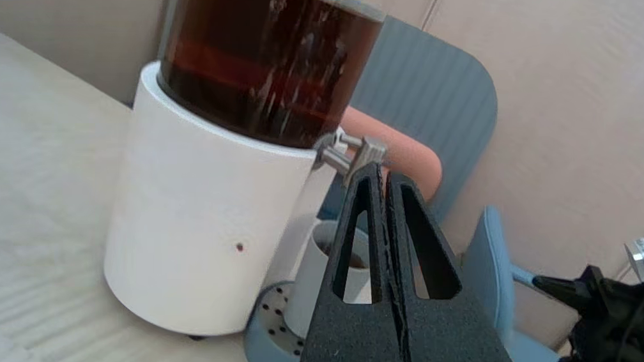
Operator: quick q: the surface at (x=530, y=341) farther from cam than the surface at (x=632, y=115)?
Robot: Yep
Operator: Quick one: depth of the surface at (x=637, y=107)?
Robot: About 1.072 m
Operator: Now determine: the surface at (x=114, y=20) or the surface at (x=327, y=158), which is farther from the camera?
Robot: The surface at (x=114, y=20)
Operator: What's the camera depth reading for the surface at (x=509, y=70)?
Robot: About 1.172 m
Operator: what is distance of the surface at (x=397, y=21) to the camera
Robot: About 1.264 m
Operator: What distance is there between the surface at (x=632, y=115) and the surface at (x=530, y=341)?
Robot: About 0.772 m
